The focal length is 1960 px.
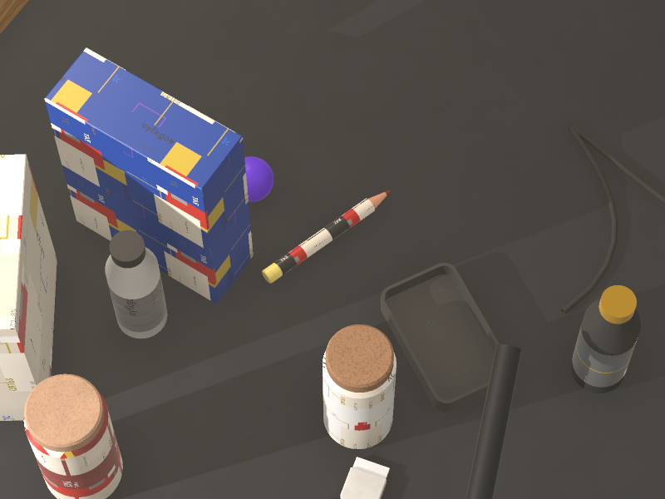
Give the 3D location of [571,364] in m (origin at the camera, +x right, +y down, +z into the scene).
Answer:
(0.216, 0.104, 1.766)

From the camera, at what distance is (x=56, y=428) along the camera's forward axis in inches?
62.54

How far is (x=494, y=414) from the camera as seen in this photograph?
5.347ft

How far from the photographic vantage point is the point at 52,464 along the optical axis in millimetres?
1618

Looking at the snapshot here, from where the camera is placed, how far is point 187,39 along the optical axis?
6.318 feet

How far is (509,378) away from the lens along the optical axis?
1.64 m

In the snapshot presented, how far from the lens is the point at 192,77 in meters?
1.91

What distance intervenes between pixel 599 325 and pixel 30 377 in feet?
1.59

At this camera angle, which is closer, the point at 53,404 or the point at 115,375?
the point at 53,404

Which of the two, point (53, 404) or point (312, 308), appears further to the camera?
point (312, 308)

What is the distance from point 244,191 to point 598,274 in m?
0.35

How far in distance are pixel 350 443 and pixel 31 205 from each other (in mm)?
348

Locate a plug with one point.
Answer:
(365, 481)

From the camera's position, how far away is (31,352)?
1.65 metres

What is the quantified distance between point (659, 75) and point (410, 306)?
35.1cm

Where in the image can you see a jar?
(73, 438)

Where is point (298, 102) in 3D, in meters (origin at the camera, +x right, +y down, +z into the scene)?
(-0.033, -0.142, 1.894)

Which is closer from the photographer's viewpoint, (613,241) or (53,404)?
(53,404)

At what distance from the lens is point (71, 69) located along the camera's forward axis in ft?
5.40
